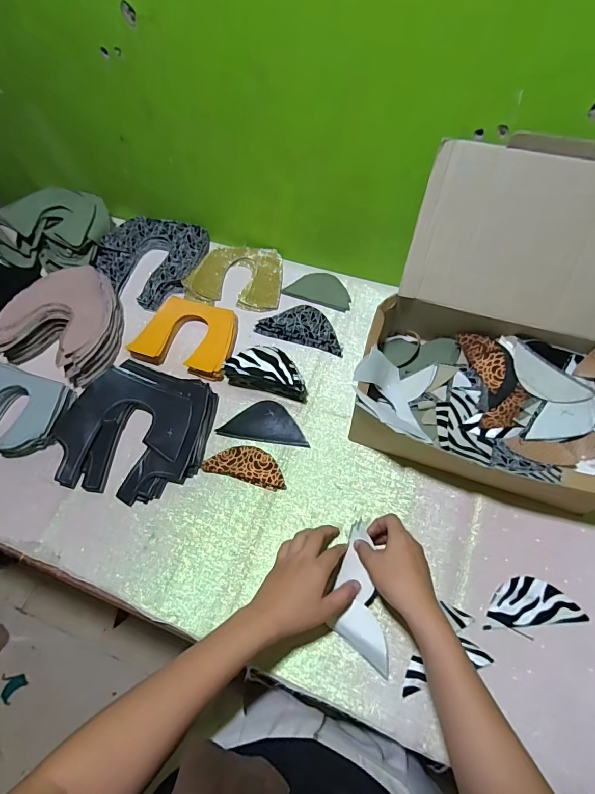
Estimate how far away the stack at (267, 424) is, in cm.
60.7
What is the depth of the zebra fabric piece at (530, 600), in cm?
48.1
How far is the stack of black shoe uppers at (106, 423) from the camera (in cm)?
59.1
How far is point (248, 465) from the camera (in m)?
0.567
